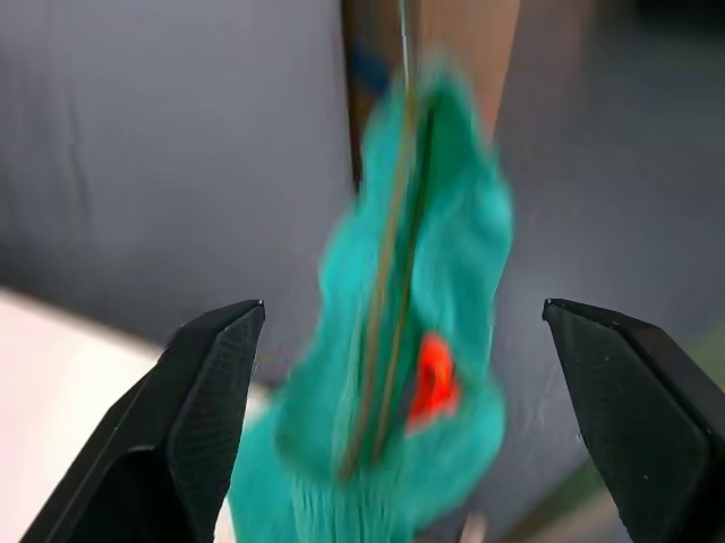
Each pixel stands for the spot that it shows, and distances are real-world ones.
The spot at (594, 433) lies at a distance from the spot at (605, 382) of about 0.010 m.
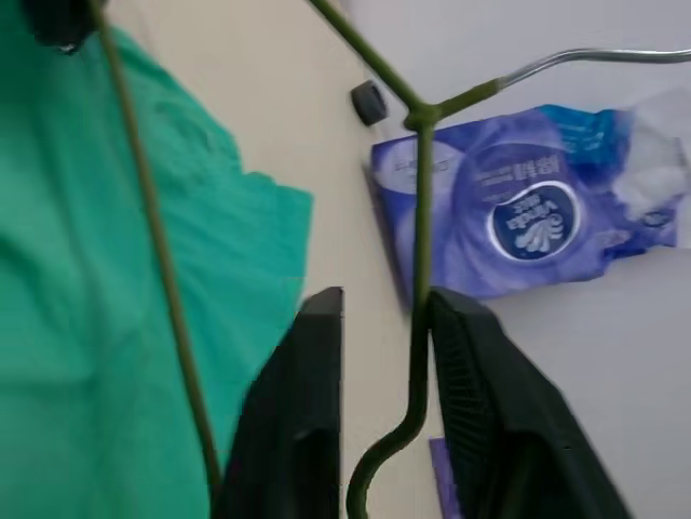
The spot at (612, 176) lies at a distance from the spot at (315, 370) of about 0.647 m.
